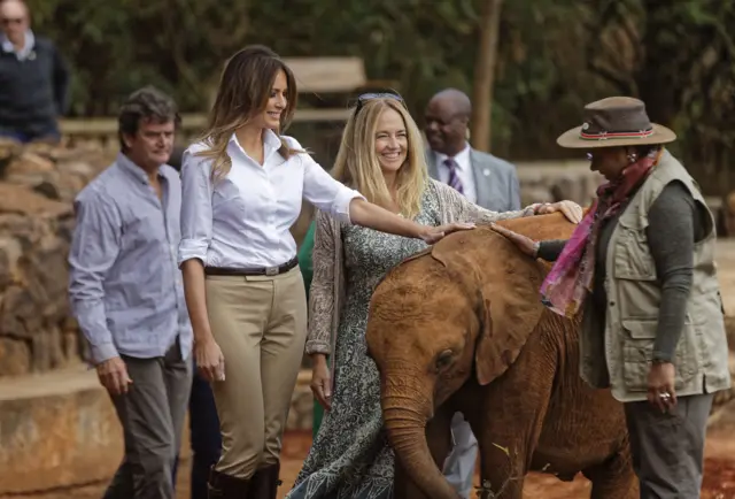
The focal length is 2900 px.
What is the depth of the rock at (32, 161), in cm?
1942.1
